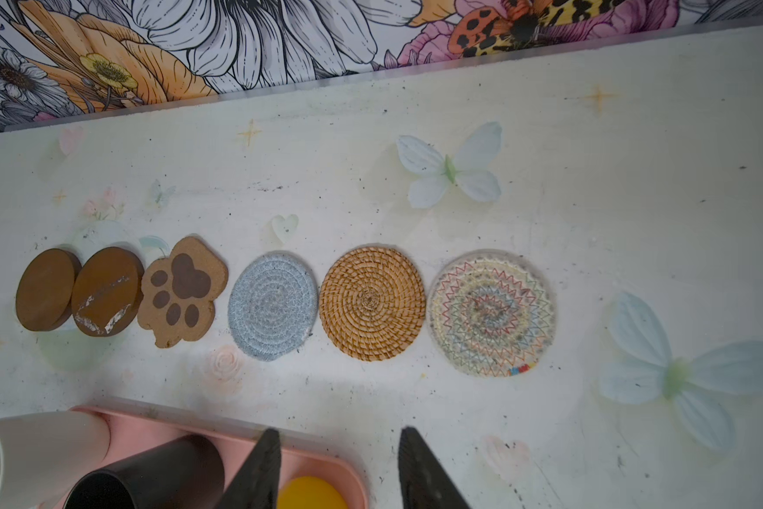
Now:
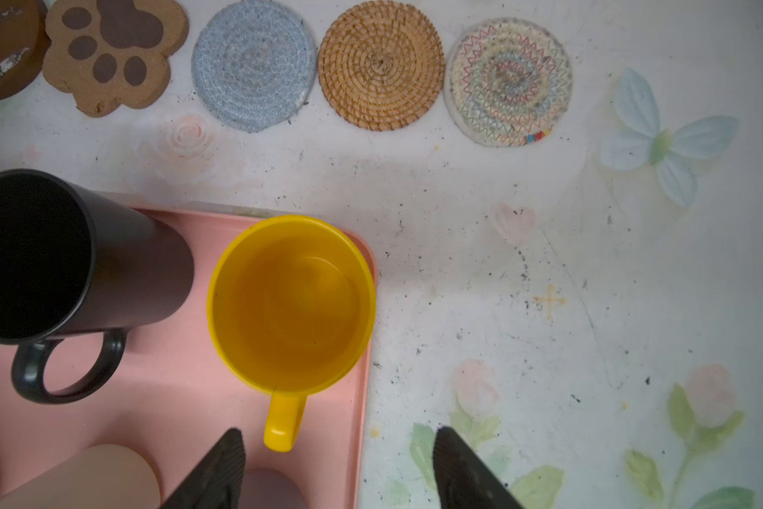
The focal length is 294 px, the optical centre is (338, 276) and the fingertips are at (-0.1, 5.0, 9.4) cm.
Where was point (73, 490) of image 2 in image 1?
out of view
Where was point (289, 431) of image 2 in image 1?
out of view
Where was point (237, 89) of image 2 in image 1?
[259, 328]
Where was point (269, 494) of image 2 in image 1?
out of view
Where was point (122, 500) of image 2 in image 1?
out of view
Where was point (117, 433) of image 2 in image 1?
out of view
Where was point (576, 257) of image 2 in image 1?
[582, 502]
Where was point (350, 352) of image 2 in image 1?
out of view
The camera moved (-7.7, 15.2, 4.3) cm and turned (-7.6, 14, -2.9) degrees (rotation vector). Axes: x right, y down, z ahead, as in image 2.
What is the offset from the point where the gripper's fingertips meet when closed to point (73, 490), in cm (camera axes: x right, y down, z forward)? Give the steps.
Match in image 1: out of view, so can't triangulate
Depth by eye ≈ 17.9 cm
Right of the camera ≈ -16.3 cm
Down from the camera ≈ 12.2 cm
From the fingertips = (right, down, depth) - fingertips = (-16.3, 12.2, 17.9) - (-0.1, 5.0, 9.4) = (-16.2, 7.2, 8.5) cm
Between the fingers? no
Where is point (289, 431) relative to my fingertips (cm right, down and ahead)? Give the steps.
Match in image 1: out of view, so can't triangulate
Depth by eye ≈ 15.0 cm
Right of the camera ≈ -2.5 cm
Down from the camera ≈ 7.4 cm
From the fingertips = (right, down, depth) - fingertips = (-2.5, 7.4, 15.0) - (-0.1, 5.0, 9.4) = (-2.4, 2.4, 5.6) cm
Between the fingers? no
